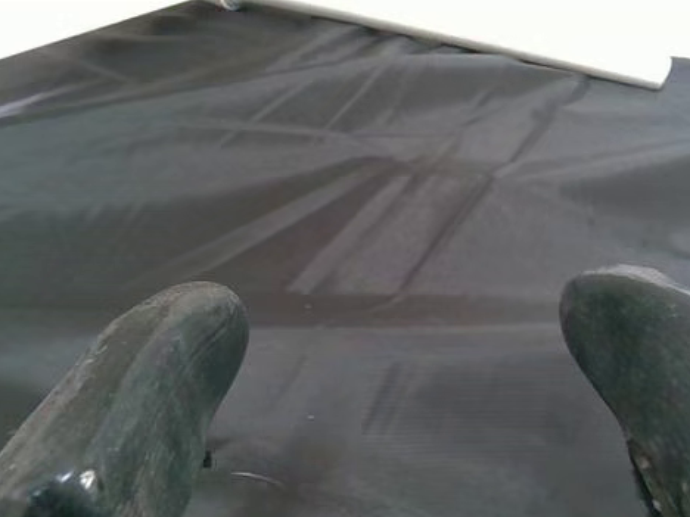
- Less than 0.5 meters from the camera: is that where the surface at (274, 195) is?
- Yes
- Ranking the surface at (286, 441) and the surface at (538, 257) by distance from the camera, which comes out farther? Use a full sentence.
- Between the surface at (286, 441) and the surface at (538, 257), the more distant from the lens is the surface at (538, 257).
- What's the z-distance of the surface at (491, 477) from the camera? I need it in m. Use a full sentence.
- In camera coordinates, the surface at (491, 477) has a depth of 0.166 meters.
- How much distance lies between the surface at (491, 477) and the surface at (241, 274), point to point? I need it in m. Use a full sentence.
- distance from the surface at (491, 477) to the surface at (241, 274) is roughly 0.114 meters
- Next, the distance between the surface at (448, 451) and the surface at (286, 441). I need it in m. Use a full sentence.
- The direct distance between the surface at (448, 451) and the surface at (286, 441) works out to 0.046 meters.
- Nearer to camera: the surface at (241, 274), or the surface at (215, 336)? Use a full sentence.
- Depth-wise, of the surface at (241, 274) and the surface at (215, 336), the nearer is the surface at (215, 336).
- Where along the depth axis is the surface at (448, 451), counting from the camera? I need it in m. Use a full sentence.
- The surface at (448, 451) lies at roughly 0.172 meters from the camera.
